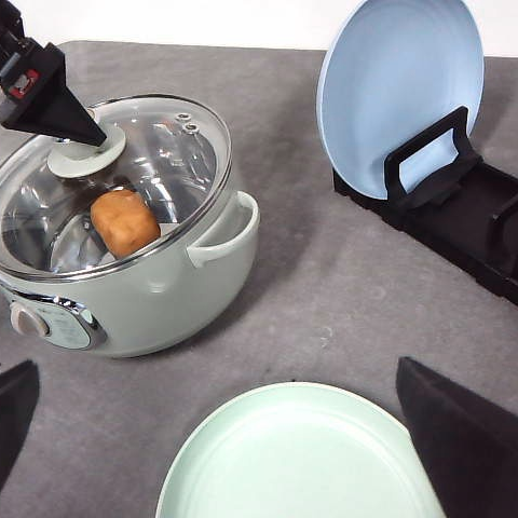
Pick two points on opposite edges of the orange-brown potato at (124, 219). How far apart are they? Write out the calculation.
True span ≈ 5.2 cm
Endpoints: (100, 234), (146, 206)
Apparent span = √((146 - 100)² + (234 - 206)²) = 54 px
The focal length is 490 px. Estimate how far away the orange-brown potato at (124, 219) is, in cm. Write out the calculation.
Depth = focal length × true span / apparent span = 490 × 5.2 / 54 = 47.2 cm
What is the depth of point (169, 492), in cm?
35.8
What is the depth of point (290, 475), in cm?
36.1
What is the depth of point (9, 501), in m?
0.404
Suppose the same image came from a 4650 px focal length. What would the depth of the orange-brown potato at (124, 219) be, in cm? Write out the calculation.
Depth = focal length × true span / apparent span = 4650 × 5.2 / 54 = 447.8 cm
